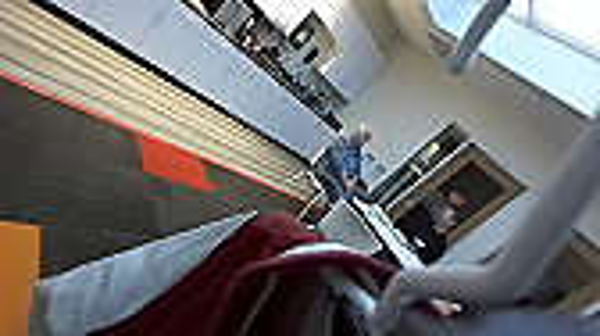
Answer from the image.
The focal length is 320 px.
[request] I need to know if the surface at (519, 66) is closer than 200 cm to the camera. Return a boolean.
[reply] False
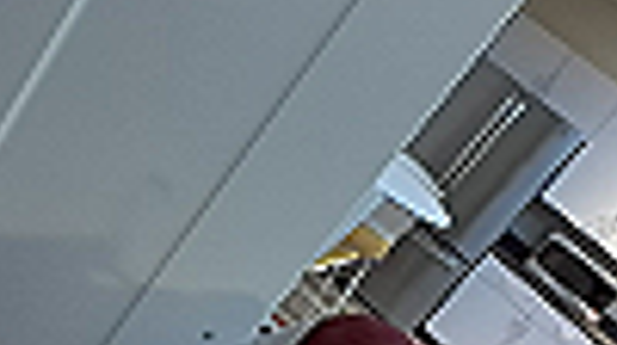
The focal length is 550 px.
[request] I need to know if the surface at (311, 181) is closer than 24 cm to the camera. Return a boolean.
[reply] False
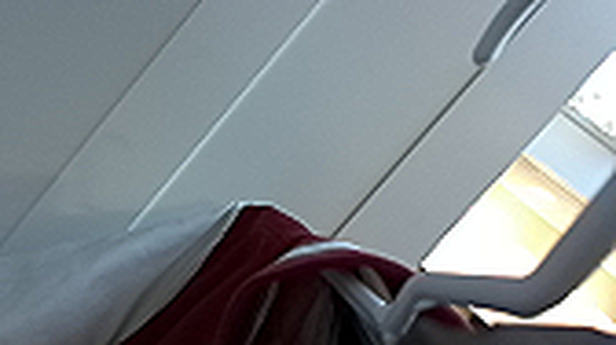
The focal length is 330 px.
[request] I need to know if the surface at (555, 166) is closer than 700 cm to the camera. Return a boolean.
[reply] True
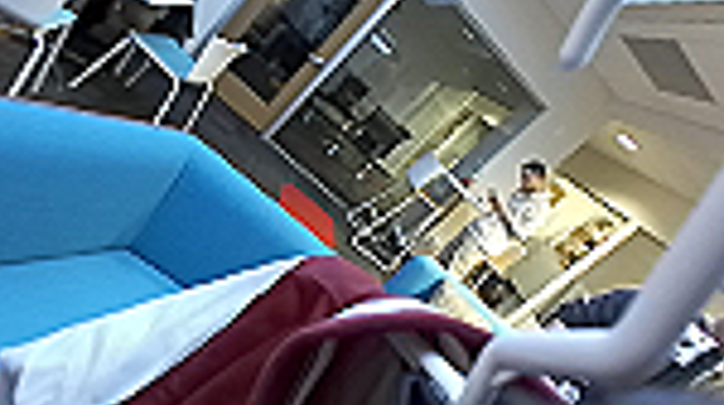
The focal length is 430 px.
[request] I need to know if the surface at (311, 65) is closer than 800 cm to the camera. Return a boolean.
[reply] True
